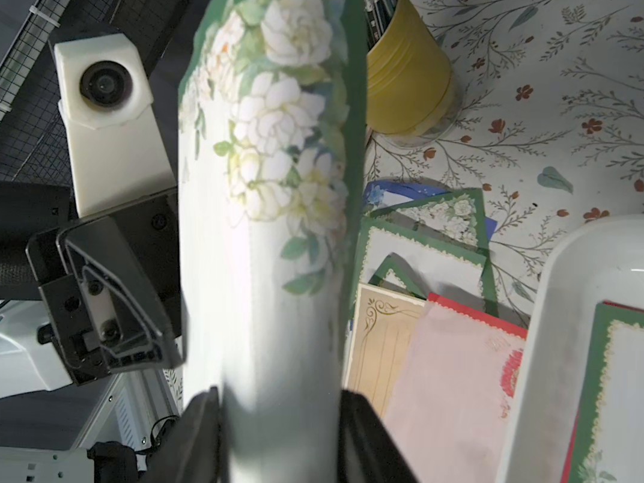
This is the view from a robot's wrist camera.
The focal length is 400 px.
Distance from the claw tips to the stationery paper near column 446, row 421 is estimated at 0.300 m.
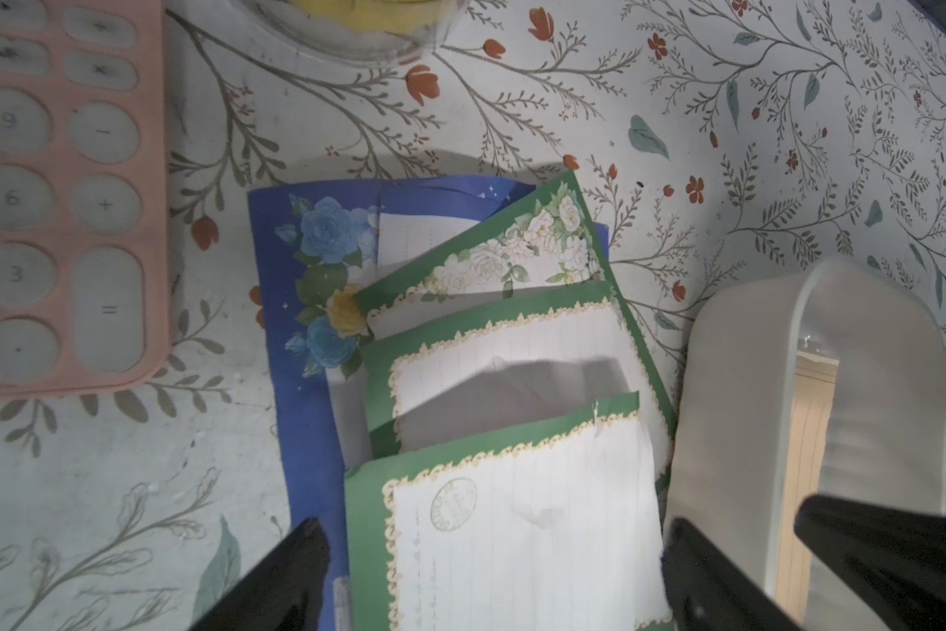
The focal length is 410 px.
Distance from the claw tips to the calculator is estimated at 0.170 m.
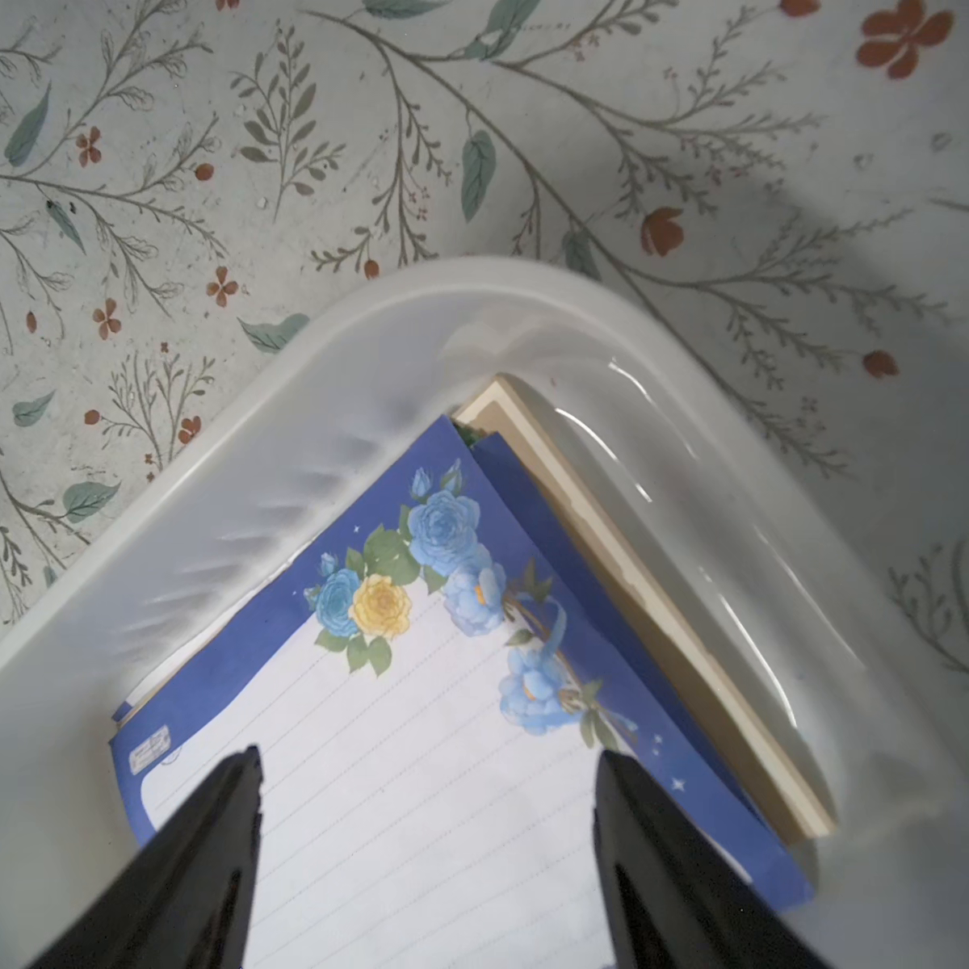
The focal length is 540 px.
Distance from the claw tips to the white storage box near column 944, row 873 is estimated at 0.122 m.
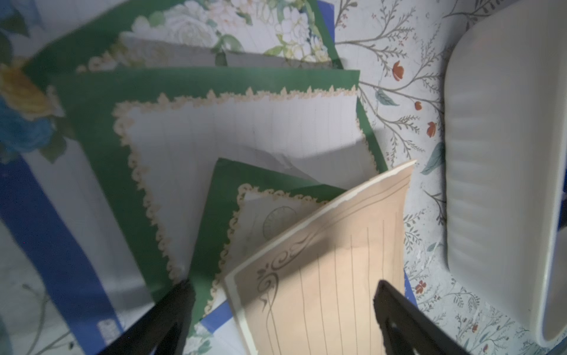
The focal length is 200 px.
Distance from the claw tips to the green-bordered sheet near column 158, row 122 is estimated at 0.086 m.
